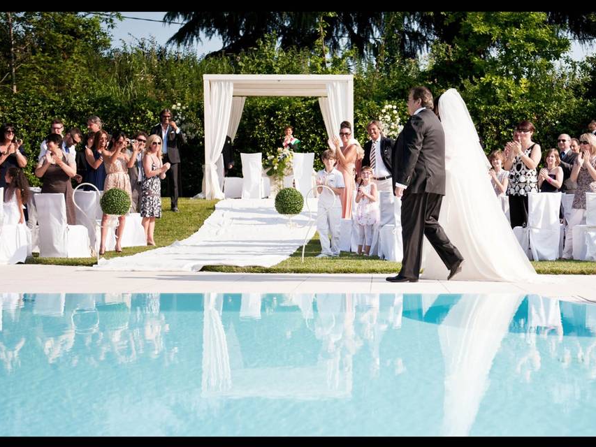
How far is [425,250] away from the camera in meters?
8.21

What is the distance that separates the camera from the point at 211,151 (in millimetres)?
16256

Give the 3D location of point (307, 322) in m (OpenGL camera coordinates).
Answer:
(0.06, -0.69, -5.43)

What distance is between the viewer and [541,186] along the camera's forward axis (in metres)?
11.0

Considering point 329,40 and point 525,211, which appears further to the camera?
point 329,40

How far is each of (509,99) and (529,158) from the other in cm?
1127

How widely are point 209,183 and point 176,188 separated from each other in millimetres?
1863

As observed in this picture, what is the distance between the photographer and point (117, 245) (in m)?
11.0

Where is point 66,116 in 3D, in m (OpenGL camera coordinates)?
(-5.50, 2.55, -18.47)

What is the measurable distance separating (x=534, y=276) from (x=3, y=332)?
509 centimetres

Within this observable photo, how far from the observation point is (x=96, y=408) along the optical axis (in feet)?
10.6

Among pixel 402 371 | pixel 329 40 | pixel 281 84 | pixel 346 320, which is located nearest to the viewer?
pixel 402 371

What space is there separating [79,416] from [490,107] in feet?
53.7

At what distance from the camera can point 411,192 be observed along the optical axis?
741 centimetres

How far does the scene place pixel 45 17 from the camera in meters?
22.8

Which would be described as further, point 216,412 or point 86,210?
point 86,210

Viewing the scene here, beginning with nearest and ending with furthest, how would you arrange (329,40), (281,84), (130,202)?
(130,202)
(281,84)
(329,40)

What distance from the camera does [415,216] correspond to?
7442 millimetres

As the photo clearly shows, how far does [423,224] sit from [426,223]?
1.3 inches

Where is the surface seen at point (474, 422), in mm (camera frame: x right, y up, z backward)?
(683, -771, -3010)

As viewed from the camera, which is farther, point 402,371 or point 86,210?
point 86,210

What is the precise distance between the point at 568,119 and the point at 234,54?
1244 cm

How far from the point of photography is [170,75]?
2311 cm
